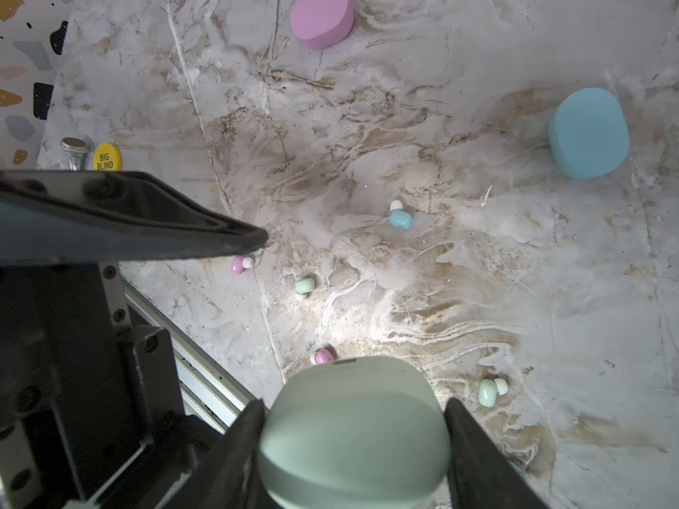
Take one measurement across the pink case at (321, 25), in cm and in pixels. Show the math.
Real size ≈ 6.0 cm
Opposite edges: (290, 25), (352, 25)
Size in pixels = 352 - 290 = 62 px
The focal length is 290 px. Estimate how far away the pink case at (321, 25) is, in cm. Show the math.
Depth = focal length * real size / size in pixels = 290 * 6.0 / 62 = 28.1 cm
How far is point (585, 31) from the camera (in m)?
0.22
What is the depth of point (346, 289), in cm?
29.6
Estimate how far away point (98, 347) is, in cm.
11.2
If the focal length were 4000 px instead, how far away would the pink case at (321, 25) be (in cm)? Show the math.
Depth = focal length * real size / size in pixels = 4000 * 6.0 / 62 = 387.1 cm
